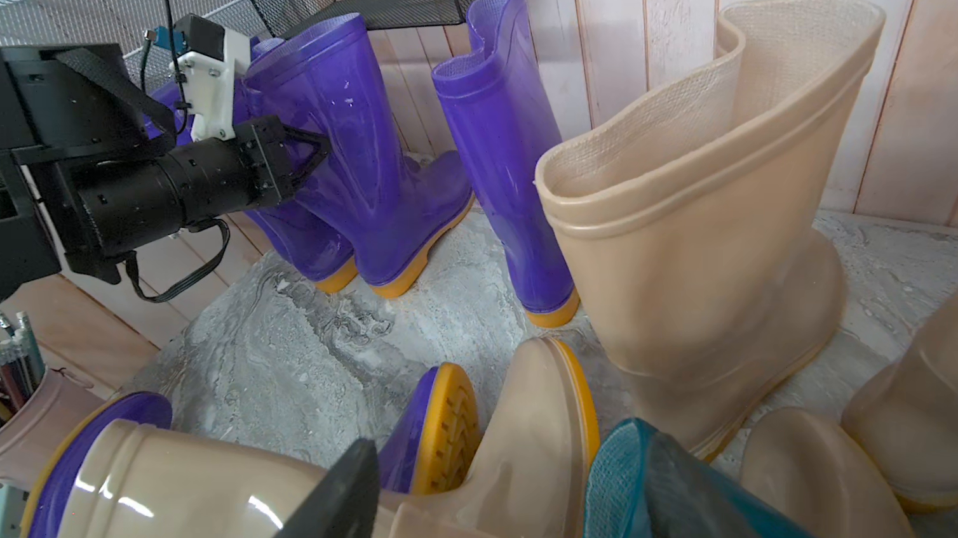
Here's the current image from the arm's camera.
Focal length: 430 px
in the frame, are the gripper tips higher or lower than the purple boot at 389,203 Lower.
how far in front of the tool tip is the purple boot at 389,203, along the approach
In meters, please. Around 0.392 metres.
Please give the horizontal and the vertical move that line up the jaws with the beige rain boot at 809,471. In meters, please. Right 0.169 metres, down 0.144 metres.
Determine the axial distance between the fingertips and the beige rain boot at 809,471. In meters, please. Around 0.099 metres.
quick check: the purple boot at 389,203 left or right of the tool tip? Left.
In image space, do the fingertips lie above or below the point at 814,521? Above.
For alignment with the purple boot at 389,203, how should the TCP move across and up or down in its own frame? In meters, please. Left 0.152 metres, down 0.121 metres.
